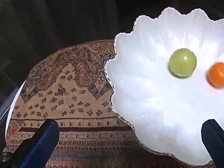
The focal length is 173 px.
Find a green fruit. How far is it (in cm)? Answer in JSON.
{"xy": [182, 62], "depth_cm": 27.8}
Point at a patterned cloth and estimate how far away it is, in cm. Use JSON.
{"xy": [81, 88], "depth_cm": 31.1}
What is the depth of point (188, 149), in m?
0.220
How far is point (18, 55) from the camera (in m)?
0.347
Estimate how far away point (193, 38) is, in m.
0.329
